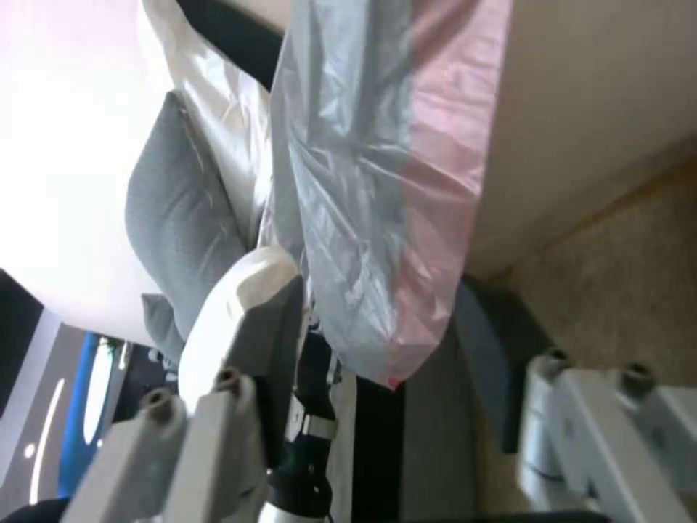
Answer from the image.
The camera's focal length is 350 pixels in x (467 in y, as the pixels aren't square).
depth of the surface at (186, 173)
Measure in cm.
71.2 cm

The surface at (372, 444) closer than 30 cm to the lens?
no

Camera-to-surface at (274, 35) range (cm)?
78.1 cm

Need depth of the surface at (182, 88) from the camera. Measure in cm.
72.2 cm

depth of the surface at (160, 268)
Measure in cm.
76.3 cm

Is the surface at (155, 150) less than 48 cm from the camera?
no

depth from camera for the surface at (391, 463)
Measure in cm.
63.8 cm

